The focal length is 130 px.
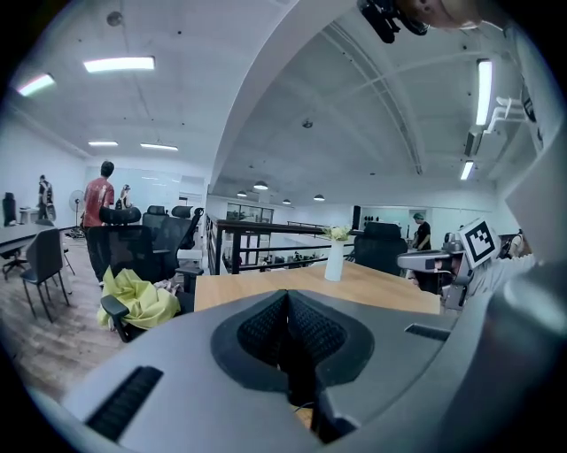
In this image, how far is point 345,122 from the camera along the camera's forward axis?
2.293m

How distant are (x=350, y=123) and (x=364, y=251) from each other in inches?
108.47

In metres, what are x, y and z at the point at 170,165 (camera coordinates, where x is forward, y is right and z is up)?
(3.680, -4.071, 2.151)

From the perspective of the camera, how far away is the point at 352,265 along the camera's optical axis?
1.017 metres

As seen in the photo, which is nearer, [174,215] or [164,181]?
[174,215]

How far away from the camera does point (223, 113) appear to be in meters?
2.607

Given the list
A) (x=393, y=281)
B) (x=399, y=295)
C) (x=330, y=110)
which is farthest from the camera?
(x=330, y=110)

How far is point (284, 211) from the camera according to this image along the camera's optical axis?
310.01 inches

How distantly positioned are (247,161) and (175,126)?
2.697 m

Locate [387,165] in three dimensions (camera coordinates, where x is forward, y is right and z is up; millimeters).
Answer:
(3431, 3283, 1920)

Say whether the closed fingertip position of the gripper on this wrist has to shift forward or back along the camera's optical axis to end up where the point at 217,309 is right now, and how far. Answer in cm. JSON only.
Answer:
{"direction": "back", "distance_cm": 4.0}

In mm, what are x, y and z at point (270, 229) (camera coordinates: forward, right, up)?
(1211, -127, -42)

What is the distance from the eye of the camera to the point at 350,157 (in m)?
3.613

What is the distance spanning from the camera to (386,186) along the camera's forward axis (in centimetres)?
435.8

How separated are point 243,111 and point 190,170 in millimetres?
4364

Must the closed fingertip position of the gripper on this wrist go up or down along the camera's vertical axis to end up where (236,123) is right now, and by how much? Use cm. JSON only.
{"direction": "up", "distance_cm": 128.6}

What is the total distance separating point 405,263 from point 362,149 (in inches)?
162.00

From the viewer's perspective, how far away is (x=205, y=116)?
8.595 ft

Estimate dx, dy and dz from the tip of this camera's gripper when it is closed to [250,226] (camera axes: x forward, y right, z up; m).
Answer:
(0.981, -0.293, 0.045)

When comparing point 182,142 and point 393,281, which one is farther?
point 182,142

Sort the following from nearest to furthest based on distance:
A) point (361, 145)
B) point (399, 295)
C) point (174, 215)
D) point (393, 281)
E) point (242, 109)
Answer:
point (399, 295) → point (393, 281) → point (242, 109) → point (174, 215) → point (361, 145)

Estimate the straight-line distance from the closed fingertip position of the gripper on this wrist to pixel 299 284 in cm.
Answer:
58.5

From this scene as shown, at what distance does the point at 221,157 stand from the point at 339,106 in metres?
2.448

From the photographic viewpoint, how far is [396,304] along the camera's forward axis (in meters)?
0.430

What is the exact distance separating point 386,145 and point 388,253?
3208 mm

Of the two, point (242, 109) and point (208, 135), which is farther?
point (208, 135)

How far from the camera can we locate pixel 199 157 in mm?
4016
